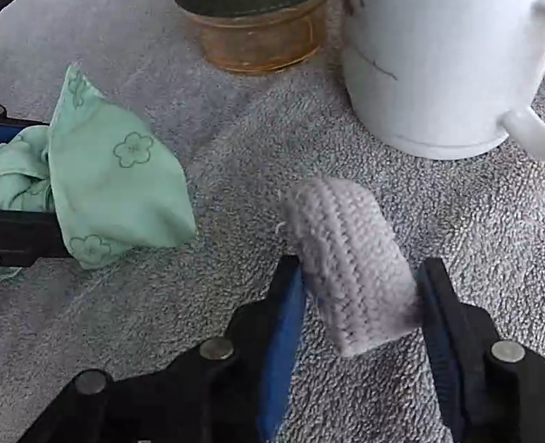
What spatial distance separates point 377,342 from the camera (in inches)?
4.38

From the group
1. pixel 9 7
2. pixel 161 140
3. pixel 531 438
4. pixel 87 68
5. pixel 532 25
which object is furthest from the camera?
pixel 9 7

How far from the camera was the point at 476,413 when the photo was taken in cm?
6.7

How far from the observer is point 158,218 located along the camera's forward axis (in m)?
0.139

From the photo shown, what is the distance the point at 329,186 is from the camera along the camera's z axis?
0.124 m

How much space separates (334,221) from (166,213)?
0.184 ft

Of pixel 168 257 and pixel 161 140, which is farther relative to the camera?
pixel 161 140

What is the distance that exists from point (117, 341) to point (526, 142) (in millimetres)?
170

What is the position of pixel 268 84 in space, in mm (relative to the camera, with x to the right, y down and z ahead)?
(-3, -67, 207)

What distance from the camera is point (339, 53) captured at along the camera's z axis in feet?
0.685

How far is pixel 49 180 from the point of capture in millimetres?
143

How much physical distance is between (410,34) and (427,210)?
0.224 ft

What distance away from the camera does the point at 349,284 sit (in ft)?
0.353

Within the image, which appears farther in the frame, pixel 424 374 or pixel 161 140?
pixel 161 140

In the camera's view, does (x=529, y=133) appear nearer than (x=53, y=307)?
Yes

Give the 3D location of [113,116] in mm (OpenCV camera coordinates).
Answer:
(-58, -35, 145)

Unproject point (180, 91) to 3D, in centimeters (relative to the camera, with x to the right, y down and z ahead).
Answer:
(-5.0, -6.5, 21.5)

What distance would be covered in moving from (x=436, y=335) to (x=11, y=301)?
173mm

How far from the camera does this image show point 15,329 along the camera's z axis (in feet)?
0.528

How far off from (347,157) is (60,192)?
0.372ft

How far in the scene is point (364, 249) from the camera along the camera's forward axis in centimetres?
11.1

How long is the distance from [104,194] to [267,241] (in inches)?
2.47

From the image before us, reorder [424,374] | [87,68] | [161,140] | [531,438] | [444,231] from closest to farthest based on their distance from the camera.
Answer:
[531,438], [424,374], [444,231], [161,140], [87,68]
